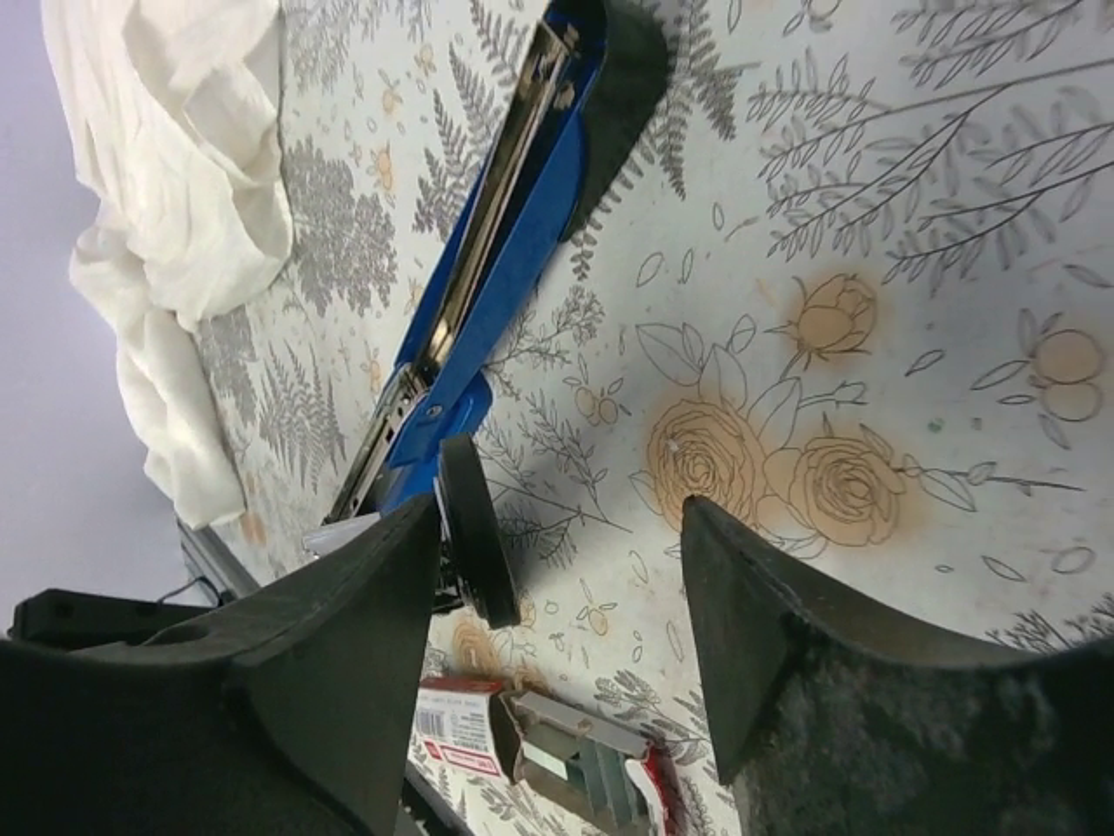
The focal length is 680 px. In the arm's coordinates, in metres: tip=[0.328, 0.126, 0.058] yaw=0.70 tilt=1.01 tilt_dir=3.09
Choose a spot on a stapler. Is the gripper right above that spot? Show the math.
Stapler: at (589, 87)
Going straight down, the gripper lands at: (714, 461)
Gap right in the image ~ -0.021 m
Gap up in the image ~ 0.092 m
Image right, in the arm's axes = (cos(yaw), sin(yaw)) = (cos(0.70), sin(0.70)) = (0.765, 0.644)
Image up, in the arm's axes = (-sin(yaw), cos(yaw)) = (-0.644, 0.765)
Move = gap right * image right + gap up * image up = -0.021 * (0.765, 0.644) + 0.092 * (-0.644, 0.765) = (-0.075, 0.057) m
Target = tip + move = (0.328, 0.126) + (-0.075, 0.057) = (0.253, 0.183) m
Length of the move = sqrt((-0.075)**2 + 0.057**2) = 0.094 m
Lined up (within 0.02 m)? 0.094 >= 0.02, so no
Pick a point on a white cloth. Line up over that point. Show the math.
White cloth: at (167, 82)
Going straight down, the gripper lands at: (714, 461)
Gap right in the image ~ -0.344 m
Gap up in the image ~ 0.147 m
Image right, in the arm's axes = (cos(yaw), sin(yaw)) = (cos(0.70), sin(0.70)) = (0.765, 0.644)
Image up, in the arm's axes = (-sin(yaw), cos(yaw)) = (-0.644, 0.765)
Move = gap right * image right + gap up * image up = -0.344 * (0.765, 0.644) + 0.147 * (-0.644, 0.765) = (-0.358, -0.109) m
Target = tip + move = (0.328, 0.126) + (-0.358, -0.109) = (-0.030, 0.017) m
Length of the move = sqrt((-0.358)**2 + (-0.109)**2) = 0.374 m
Lined up before the move (within 0.02 m)? 0.374 >= 0.02, so no
